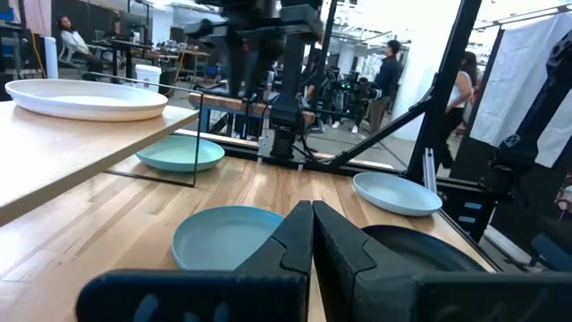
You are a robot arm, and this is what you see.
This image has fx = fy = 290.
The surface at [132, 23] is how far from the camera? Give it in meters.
The depth is 4.319 m.

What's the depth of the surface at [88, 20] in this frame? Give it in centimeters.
The depth is 402.9 cm.

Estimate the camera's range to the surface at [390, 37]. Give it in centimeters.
Approximately 439.7 cm.

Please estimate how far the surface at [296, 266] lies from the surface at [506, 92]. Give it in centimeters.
It comes to 316.3 cm.

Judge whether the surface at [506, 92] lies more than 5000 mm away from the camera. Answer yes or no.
No

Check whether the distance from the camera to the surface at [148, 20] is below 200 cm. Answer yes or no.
No

